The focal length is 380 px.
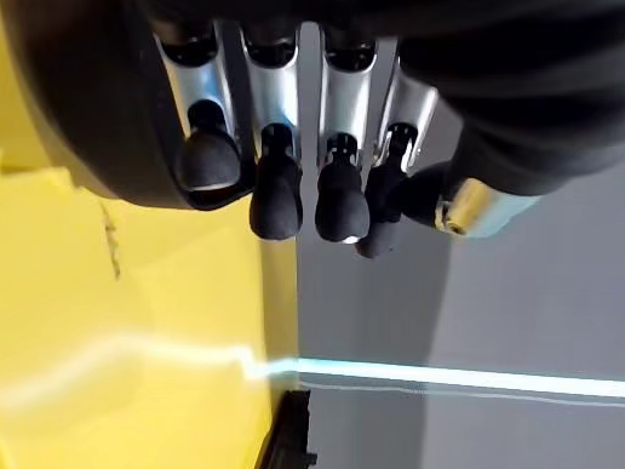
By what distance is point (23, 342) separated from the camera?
0.109 metres

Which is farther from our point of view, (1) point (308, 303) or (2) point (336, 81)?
(1) point (308, 303)

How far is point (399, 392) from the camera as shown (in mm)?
787

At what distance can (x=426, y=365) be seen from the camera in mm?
767

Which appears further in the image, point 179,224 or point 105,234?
point 179,224

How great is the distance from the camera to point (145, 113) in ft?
0.401

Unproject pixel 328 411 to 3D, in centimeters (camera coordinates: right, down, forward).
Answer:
(3.6, 39.5, 81.8)

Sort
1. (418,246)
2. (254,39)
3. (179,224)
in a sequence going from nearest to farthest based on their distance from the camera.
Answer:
(254,39), (179,224), (418,246)

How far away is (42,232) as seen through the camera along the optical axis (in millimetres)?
117

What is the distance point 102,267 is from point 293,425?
1.209 feet

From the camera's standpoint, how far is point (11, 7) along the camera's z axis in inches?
4.24

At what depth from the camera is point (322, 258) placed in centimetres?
73.9

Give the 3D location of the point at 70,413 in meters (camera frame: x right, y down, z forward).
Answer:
(-0.083, 0.062, 0.126)

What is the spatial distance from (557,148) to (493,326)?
29.91 inches

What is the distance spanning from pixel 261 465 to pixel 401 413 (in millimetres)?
529

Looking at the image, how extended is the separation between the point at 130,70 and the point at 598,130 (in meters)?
0.119

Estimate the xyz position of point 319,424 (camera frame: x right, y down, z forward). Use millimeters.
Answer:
(15, 431, 828)

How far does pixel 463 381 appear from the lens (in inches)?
30.22

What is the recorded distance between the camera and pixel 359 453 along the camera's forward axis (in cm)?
83.3

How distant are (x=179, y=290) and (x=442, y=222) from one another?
145 millimetres

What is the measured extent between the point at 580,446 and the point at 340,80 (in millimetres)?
994

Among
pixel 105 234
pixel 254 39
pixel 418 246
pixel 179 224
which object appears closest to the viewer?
pixel 254 39
